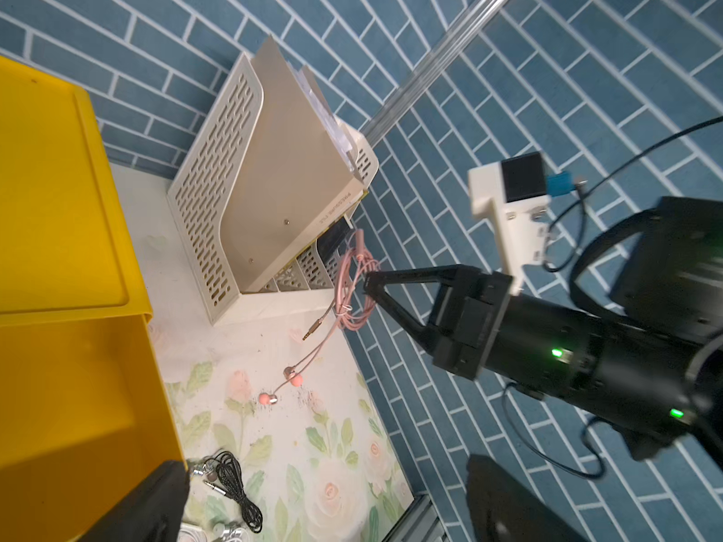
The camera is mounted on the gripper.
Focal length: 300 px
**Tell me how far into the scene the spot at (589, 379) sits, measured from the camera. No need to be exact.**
19 cm

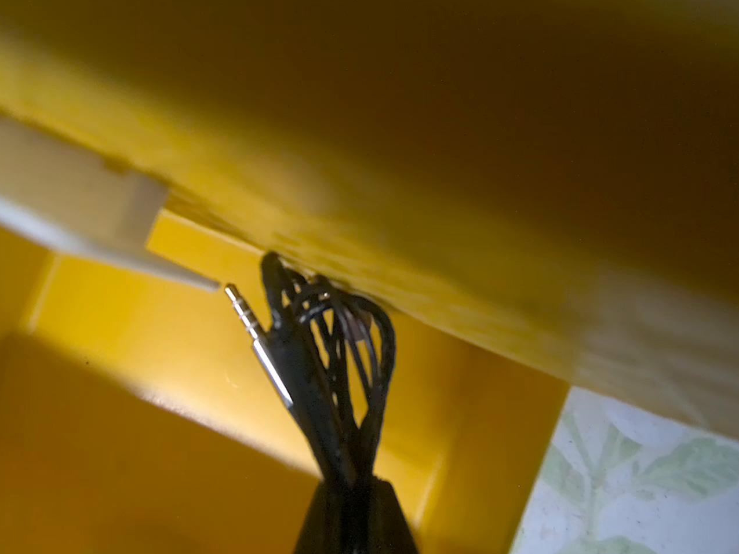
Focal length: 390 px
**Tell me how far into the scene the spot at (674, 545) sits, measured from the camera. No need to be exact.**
23 cm

